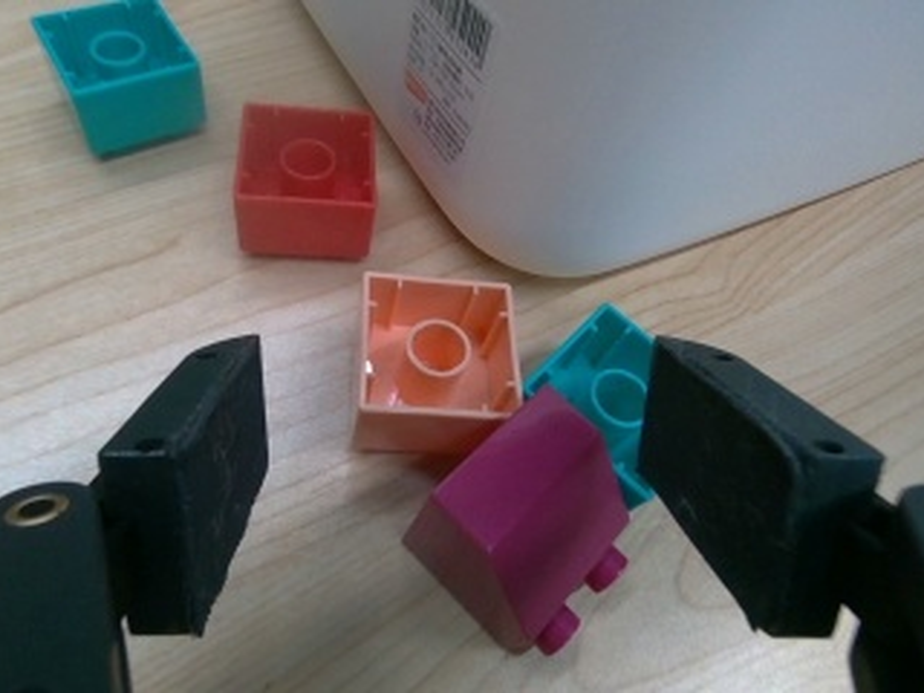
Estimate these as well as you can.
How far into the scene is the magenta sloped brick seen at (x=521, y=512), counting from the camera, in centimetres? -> ~10.2 cm
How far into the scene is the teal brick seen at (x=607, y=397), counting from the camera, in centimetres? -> ~13.3 cm
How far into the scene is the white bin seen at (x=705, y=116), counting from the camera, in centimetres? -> ~11.1 cm
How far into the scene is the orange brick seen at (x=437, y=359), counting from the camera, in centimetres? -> ~13.2 cm
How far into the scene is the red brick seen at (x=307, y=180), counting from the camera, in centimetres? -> ~14.4 cm
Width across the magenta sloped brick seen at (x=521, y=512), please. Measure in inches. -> ~1.6 in
